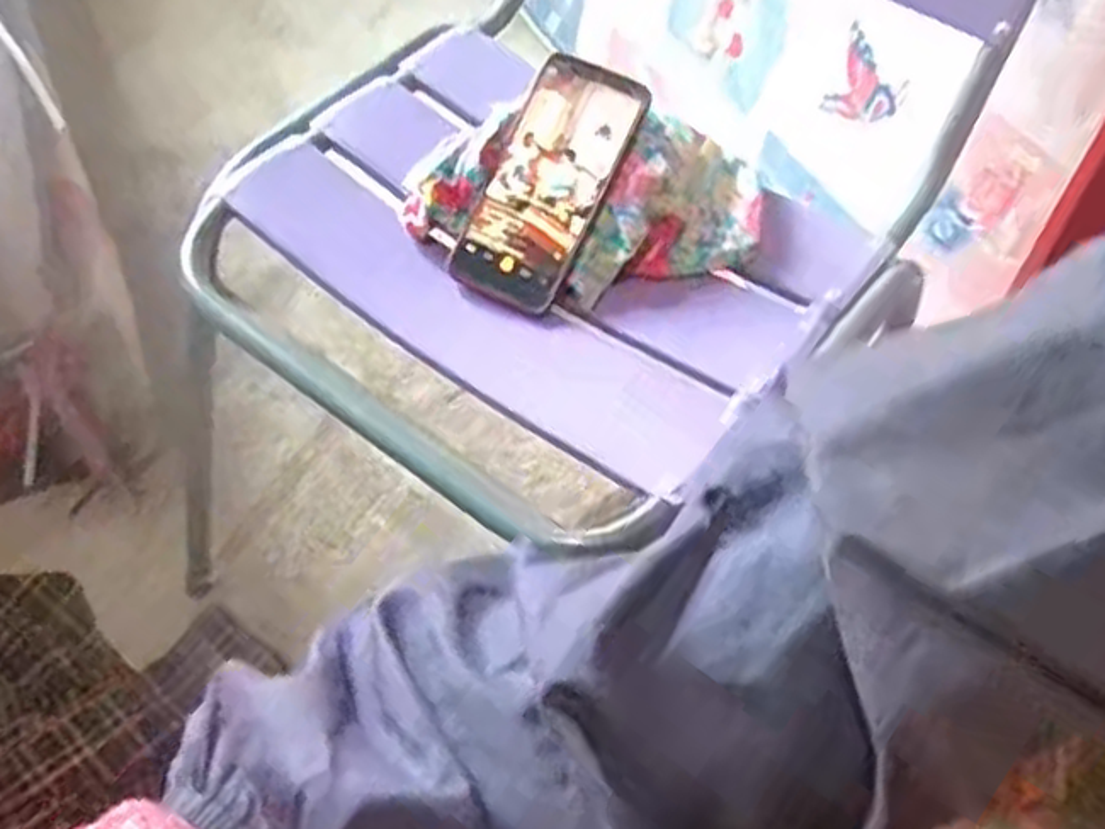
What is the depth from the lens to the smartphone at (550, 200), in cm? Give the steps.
Edges: (603, 67), (491, 299)
True size parallel to the image plane: about 16.6 cm
Apparent size = sqrt((603 - 491)^2 + (299 - 67)^2) = 258 px
Focal length: about 1060 px
Depth = focal length * true size / apparent size = 1060 * 16.6 / 258 = 68.2 cm
